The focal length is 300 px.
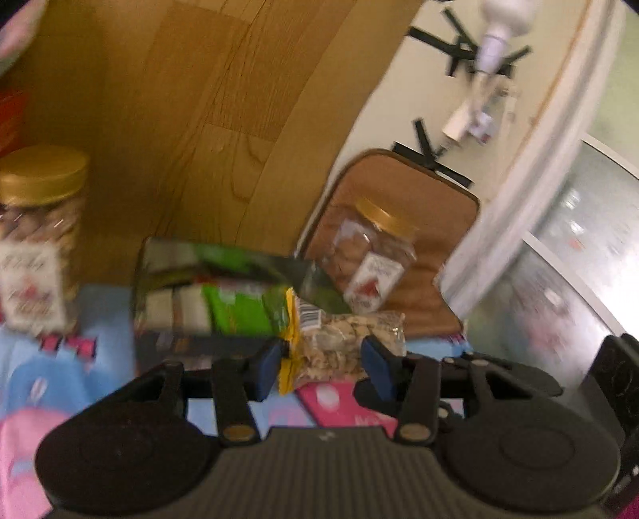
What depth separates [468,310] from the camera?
62.6 centimetres

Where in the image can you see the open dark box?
[199, 304]

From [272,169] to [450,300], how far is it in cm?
51.5

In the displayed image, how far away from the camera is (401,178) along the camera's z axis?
1.378 feet

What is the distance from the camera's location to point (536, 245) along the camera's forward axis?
0.506m

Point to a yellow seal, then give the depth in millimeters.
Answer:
[338,342], 155 millimeters

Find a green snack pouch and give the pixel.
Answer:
[244, 309]

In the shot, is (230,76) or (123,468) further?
(230,76)

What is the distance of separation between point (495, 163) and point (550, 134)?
16.4cm

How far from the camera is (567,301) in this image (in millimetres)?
446

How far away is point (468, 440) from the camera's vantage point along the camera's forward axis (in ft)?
0.176

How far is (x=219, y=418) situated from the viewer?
0.063 meters

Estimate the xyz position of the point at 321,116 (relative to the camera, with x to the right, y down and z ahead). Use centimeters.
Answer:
(-0.7, -19.0, 32.2)

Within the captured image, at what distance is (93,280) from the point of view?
26.7 cm

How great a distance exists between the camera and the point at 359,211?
1.201ft

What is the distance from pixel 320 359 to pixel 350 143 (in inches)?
12.13

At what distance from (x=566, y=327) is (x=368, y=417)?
1.500ft

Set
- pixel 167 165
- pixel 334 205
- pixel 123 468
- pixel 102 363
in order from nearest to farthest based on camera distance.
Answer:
pixel 123 468 → pixel 102 363 → pixel 167 165 → pixel 334 205

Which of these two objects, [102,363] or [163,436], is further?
[102,363]

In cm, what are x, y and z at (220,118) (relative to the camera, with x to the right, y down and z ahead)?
(-11.5, -16.9, 27.5)

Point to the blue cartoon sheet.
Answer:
[60, 367]
